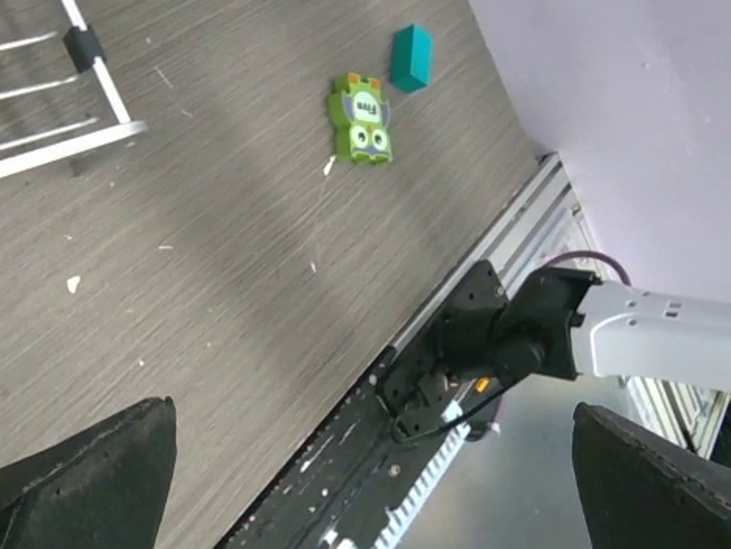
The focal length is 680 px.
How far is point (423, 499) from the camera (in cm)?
59.9
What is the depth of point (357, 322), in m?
0.561
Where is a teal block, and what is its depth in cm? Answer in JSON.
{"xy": [413, 42], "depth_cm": 59.8}
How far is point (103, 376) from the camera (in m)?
0.407
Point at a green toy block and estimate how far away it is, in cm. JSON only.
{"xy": [357, 105], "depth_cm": 54.9}
